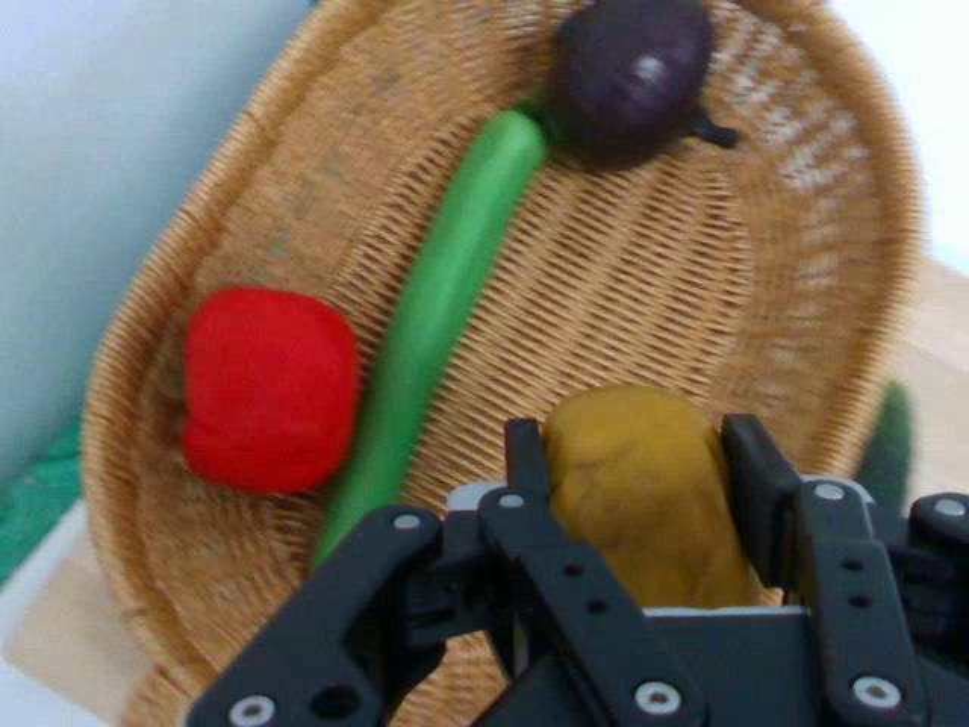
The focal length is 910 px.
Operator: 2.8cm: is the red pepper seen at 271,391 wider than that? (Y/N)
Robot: Y
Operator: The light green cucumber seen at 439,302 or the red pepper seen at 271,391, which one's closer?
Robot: The red pepper, I think.
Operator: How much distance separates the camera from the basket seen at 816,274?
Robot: Roughly 39.3cm from the viewpoint.
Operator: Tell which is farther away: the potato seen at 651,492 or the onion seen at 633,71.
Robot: The onion sits farther back.
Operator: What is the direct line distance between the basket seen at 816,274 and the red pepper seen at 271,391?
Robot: They're about 23.3cm apart.
